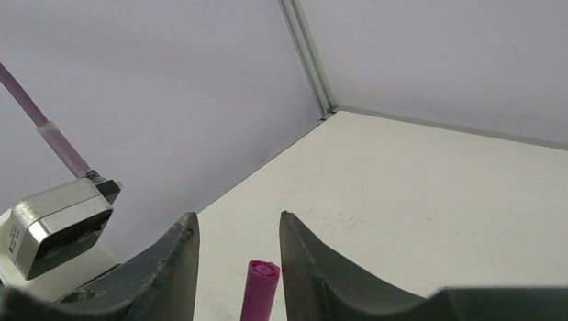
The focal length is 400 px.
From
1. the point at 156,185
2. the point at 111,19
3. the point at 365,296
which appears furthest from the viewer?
the point at 156,185

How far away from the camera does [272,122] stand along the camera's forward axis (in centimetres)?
86.7

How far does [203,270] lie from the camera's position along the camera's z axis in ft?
1.871

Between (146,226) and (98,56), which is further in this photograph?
(146,226)

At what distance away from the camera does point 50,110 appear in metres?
0.615

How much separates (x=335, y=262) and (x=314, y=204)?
0.516m

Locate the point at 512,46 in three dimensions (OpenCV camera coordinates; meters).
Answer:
(0.279, -0.140, 0.521)

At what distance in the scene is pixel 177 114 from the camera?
0.741 meters

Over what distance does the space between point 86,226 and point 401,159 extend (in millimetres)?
521

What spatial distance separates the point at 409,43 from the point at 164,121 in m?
0.441

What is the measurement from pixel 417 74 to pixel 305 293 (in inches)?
24.99

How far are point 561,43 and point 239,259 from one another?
1.542 ft

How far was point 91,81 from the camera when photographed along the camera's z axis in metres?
0.640

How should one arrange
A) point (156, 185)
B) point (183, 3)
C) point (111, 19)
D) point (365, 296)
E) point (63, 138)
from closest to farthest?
point (365, 296) → point (63, 138) → point (111, 19) → point (183, 3) → point (156, 185)

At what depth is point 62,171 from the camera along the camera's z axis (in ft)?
2.117

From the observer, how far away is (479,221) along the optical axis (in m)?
0.470

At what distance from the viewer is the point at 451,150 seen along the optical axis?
1.961 ft

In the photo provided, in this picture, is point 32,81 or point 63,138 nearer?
point 63,138

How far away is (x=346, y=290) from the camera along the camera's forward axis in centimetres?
7.7

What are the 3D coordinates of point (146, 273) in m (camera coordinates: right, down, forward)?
(-0.031, 0.025, 0.084)

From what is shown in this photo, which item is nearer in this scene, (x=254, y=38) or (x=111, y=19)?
(x=111, y=19)

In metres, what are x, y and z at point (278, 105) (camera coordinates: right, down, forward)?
(-0.015, -0.119, 0.865)

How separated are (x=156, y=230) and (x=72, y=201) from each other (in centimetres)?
62.7
